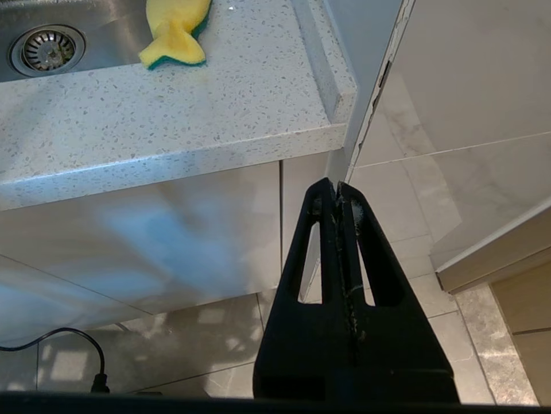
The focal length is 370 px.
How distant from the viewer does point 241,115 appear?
0.995 feet

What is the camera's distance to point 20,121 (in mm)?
309

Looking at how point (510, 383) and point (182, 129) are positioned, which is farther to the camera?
point (510, 383)

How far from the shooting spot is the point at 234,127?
0.981 feet

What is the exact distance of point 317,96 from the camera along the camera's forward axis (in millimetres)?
308

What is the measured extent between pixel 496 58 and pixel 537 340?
888mm

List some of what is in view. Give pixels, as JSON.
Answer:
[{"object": "pale cabinet fronts", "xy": [103, 241]}, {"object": "tiled floor", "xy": [418, 241]}]

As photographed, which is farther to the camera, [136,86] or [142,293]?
[142,293]

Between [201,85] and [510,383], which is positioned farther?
[510,383]

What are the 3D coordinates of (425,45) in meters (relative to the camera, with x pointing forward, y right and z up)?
(0.208, 0.087, 0.093)

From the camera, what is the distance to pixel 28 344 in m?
0.967

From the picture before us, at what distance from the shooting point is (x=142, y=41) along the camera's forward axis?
2.100 feet

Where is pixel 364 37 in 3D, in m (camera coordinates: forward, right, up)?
(0.231, 0.057, 0.107)

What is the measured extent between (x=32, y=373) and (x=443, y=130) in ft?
3.607

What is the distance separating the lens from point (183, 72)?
32.4cm

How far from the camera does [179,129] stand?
0.987 ft

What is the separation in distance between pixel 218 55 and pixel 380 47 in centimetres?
16.6

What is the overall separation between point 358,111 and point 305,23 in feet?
0.328
